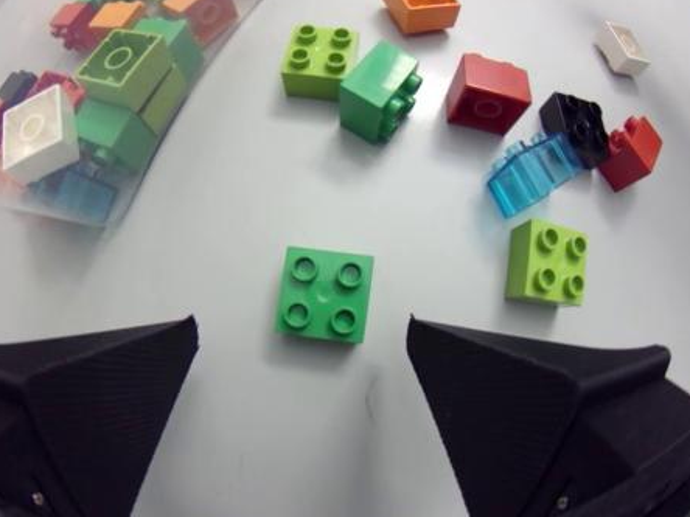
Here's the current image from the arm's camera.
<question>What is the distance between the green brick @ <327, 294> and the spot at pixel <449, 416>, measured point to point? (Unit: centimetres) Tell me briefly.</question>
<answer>~6.0 cm</answer>
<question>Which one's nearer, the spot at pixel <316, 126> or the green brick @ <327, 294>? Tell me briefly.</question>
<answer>That would be the green brick @ <327, 294>.</answer>
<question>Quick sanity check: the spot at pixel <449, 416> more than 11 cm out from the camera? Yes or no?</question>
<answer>no</answer>
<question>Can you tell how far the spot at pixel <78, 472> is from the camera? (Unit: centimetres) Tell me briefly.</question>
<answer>Close to 4.2 cm.</answer>
